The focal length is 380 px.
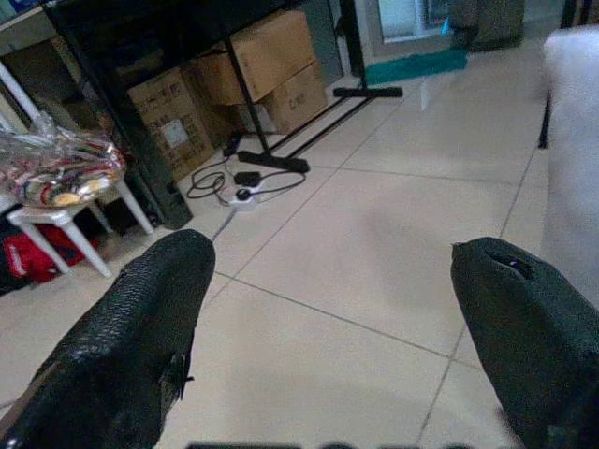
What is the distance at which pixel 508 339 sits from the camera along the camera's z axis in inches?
3.07

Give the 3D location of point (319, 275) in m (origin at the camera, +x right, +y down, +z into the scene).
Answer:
(0.034, 0.118, 0.898)

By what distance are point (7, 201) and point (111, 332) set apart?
4.363ft

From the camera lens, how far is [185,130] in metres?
1.467

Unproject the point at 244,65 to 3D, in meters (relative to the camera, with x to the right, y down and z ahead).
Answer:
(-0.212, -0.561, 1.328)

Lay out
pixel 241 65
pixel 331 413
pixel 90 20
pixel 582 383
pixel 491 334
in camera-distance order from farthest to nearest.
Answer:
pixel 241 65 → pixel 90 20 → pixel 331 413 → pixel 491 334 → pixel 582 383

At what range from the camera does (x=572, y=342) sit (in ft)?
0.201

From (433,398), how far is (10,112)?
1.561 meters

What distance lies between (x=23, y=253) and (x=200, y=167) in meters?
0.669

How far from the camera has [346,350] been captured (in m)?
0.736

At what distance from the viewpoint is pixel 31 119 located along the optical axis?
3.977ft

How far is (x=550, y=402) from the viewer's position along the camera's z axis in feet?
0.218

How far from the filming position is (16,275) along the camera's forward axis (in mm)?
1117

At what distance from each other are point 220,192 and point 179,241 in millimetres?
1282

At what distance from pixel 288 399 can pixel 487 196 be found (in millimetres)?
677

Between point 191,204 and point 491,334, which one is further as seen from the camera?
point 191,204

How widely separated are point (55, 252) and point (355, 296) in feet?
3.058

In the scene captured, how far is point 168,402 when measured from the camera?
0.237 ft

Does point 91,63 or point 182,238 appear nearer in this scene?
point 182,238

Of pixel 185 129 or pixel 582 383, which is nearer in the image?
pixel 582 383

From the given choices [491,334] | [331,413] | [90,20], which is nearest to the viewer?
[491,334]

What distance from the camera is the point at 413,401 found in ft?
2.062

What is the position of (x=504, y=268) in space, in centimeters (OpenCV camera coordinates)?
(4.2, 0.9, 7.9)
